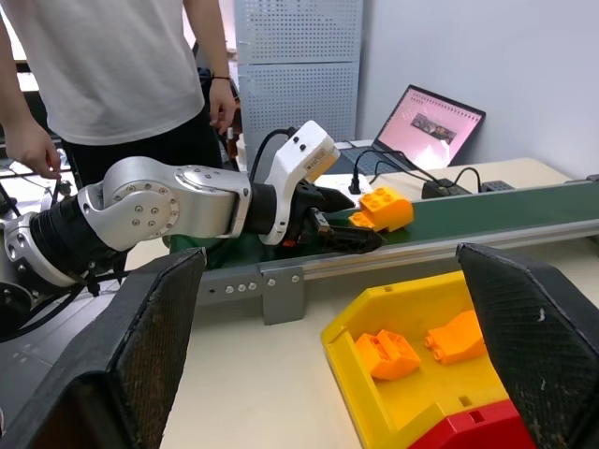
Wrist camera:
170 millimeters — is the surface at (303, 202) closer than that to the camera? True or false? False
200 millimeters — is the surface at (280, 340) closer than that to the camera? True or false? False
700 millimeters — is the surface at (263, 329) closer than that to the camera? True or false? True
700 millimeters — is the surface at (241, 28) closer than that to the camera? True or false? False
